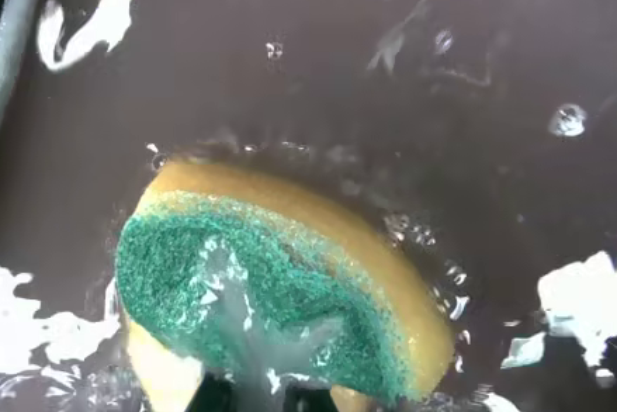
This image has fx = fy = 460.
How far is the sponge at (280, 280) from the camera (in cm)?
8.3
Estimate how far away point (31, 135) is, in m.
0.095
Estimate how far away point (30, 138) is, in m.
0.095
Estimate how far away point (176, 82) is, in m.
0.091
